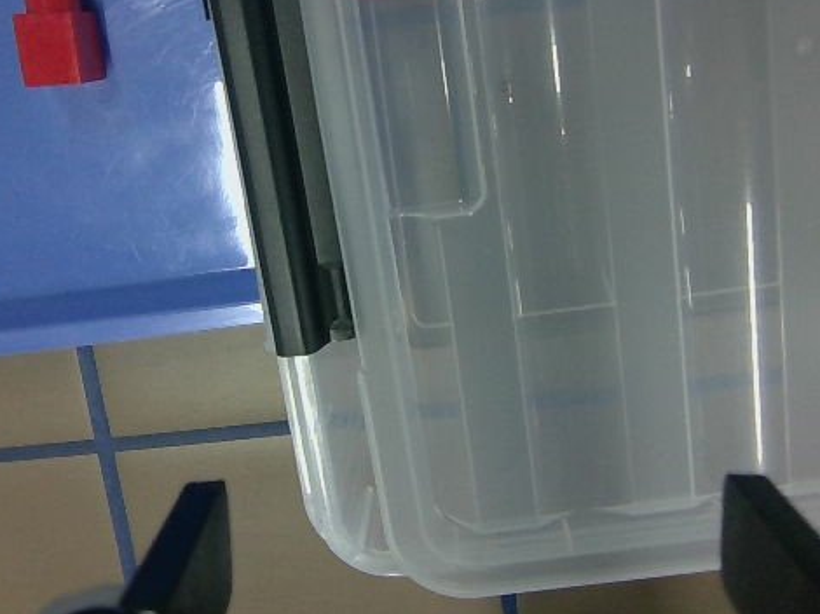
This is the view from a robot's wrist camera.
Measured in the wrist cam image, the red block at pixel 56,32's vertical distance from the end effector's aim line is 4.6in up.
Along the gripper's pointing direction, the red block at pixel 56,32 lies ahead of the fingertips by 10.3in.
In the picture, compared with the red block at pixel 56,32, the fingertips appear lower.
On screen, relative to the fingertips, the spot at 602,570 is lower.
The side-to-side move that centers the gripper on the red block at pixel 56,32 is 7.6in to the left.
